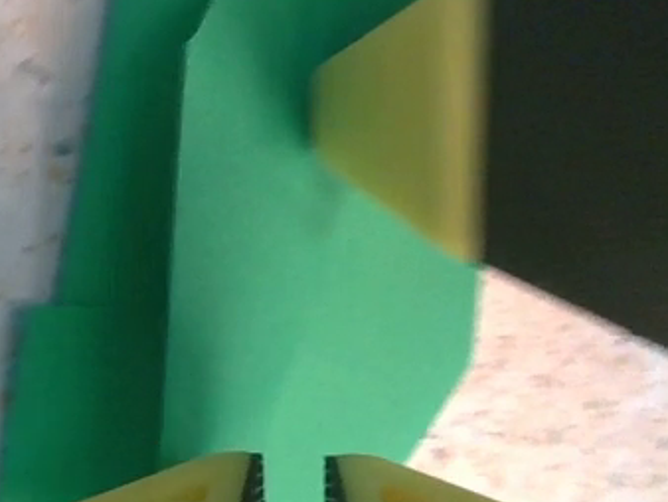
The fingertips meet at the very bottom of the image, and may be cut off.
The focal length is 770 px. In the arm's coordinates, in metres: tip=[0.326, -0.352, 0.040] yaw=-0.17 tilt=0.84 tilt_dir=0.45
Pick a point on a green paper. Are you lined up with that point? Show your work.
Green paper: pixel (321, 325)
Where the gripper would land if lowered straight down: (164, 431)
Gap right in the picture ~ 0.031 m
Gap up in the picture ~ 0.012 m
Picture right, in the arm's axes = (cos(yaw), sin(yaw)) = (cos(-0.17), sin(-0.17)) = (0.986, -0.169)
Picture up, in the arm's axes = (-sin(yaw), cos(yaw)) = (0.169, 0.986)
Move = gap right * picture right + gap up * picture up = 0.031 * (0.986, -0.169) + 0.012 * (0.169, 0.986) = (0.033, 0.007) m
Goal = tip + move = (0.326, -0.352) + (0.033, 0.007) = (0.359, -0.345) m
Length of the move = sqrt(0.033**2 + 0.007**2) = 0.034 m
Lined up (within 0.02 m)? 0.034 >= 0.02, so no
